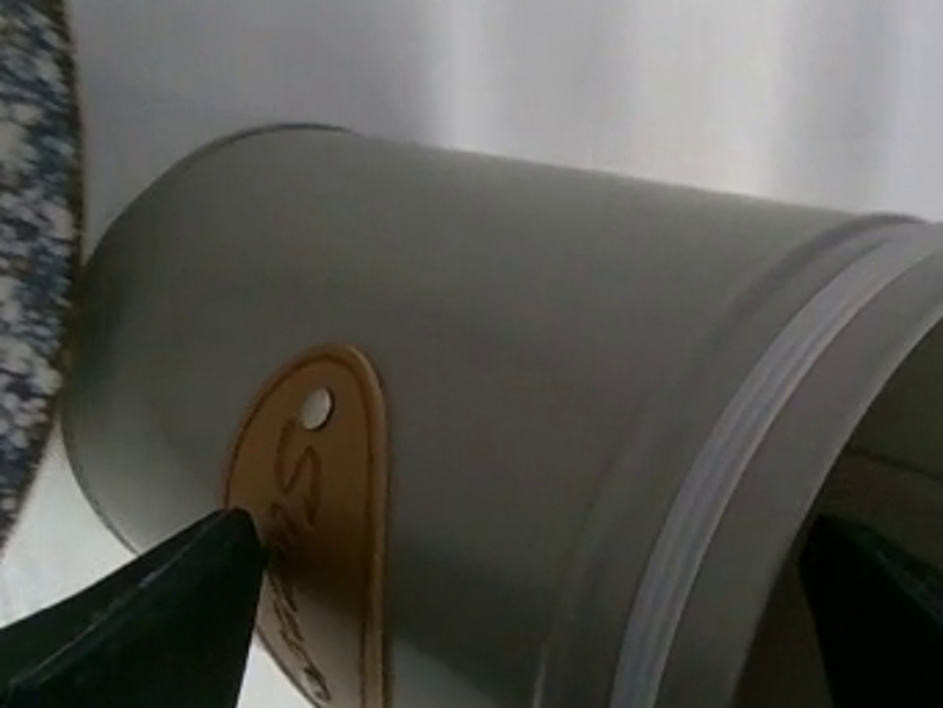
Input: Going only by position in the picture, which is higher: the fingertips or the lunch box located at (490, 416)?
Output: the lunch box located at (490, 416)
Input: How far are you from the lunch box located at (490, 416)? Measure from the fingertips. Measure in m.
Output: 0.028
